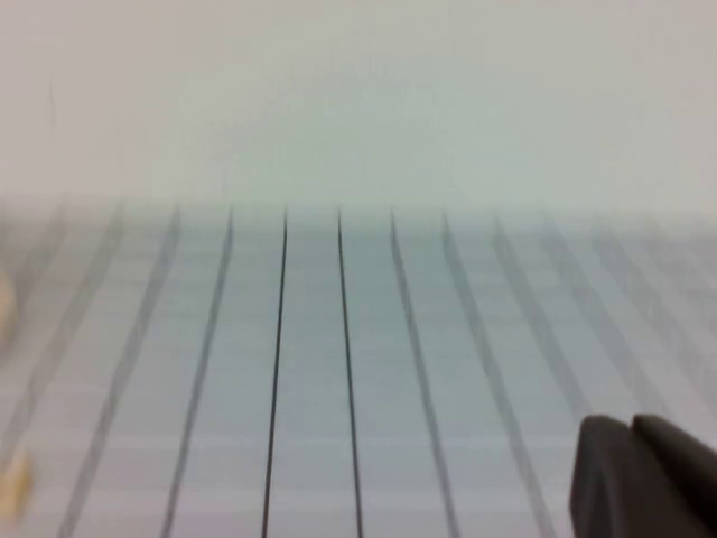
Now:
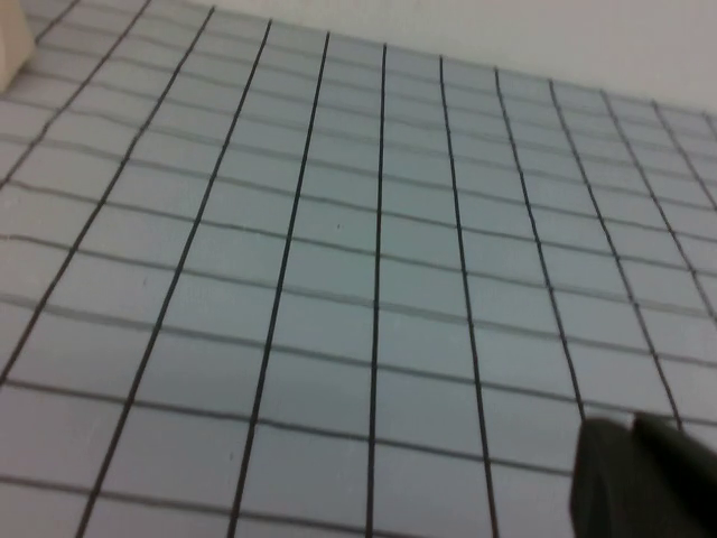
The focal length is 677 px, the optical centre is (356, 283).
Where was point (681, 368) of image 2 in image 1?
hidden
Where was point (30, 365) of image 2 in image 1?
out of view
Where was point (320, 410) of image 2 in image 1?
out of view
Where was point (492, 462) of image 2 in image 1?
out of view
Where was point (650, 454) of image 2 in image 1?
on the gripper
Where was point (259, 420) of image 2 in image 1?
out of view
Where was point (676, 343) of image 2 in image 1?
hidden
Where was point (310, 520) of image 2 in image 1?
out of view
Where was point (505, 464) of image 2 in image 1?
out of view
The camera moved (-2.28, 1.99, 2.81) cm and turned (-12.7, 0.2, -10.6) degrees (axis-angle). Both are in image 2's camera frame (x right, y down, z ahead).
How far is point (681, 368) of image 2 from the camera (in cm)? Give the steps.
Same point in image 1: hidden, so can't triangulate
Estimated depth ≈ 37.4 cm
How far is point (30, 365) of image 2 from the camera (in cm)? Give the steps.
Same point in image 1: out of view, so can't triangulate
Estimated depth ≈ 28.5 cm
